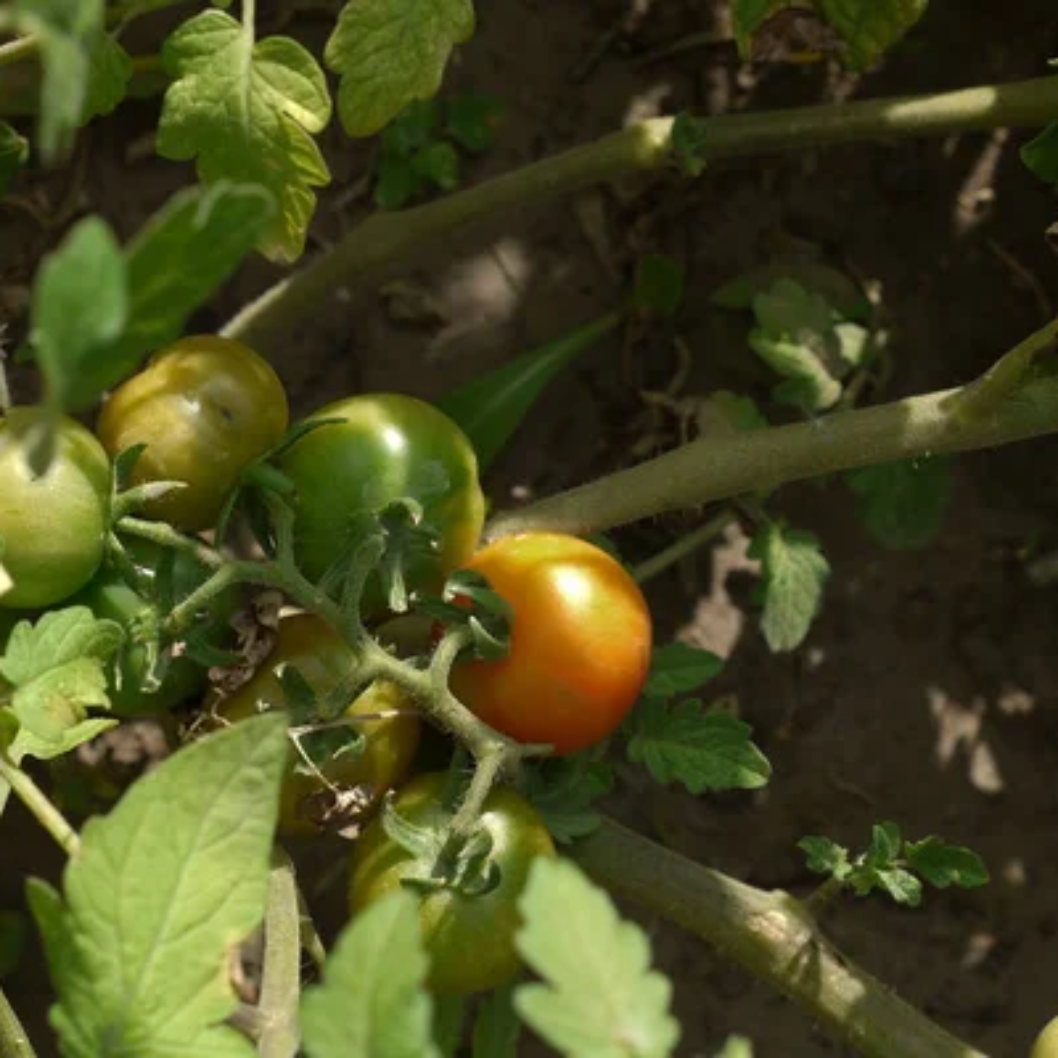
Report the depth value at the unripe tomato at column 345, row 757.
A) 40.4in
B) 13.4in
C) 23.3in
C
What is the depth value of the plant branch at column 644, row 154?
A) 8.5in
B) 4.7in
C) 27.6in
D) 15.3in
C
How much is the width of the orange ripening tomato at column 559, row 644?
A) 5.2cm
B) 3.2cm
A
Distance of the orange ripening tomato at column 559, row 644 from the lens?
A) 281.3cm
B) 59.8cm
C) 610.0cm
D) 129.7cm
B
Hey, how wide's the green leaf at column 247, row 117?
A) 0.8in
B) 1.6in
B
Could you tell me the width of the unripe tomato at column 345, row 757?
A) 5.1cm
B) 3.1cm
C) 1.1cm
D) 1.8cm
A
